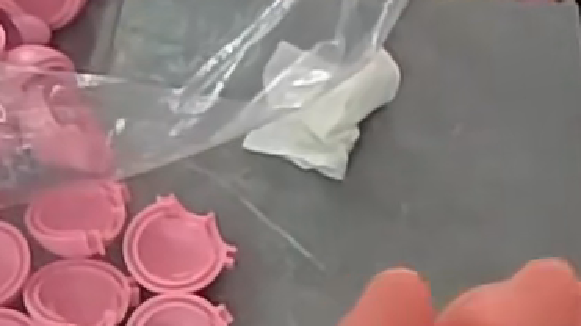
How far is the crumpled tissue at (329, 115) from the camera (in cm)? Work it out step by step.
Edge pixels: (382, 48), (337, 181)
Real span ≈ 4.4 cm
Span in the image = √((382 − 337)² + (181 − 48)²) = 140 px
Focal length ≈ 990 px
Distance from the camera = focal length × real span ÷ span in the image = 990 × 4.4 ÷ 140 = 31.1 cm
